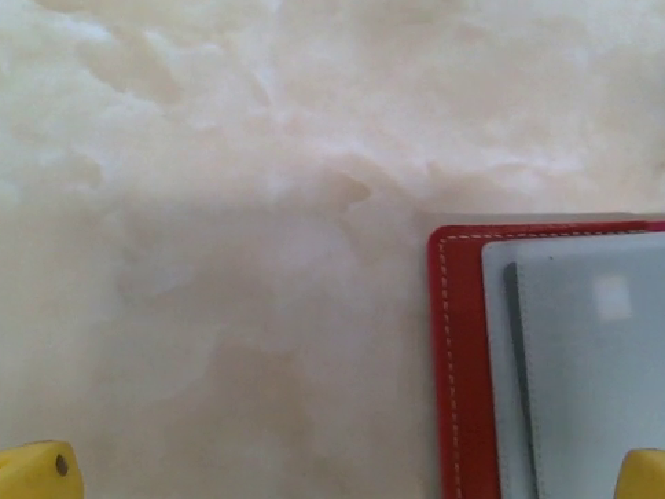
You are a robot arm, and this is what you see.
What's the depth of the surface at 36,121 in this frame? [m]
0.142
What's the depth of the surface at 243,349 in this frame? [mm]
134
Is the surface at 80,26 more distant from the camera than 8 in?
No
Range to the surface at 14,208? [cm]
13.9
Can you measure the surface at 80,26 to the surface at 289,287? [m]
0.089
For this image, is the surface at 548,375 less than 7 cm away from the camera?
No
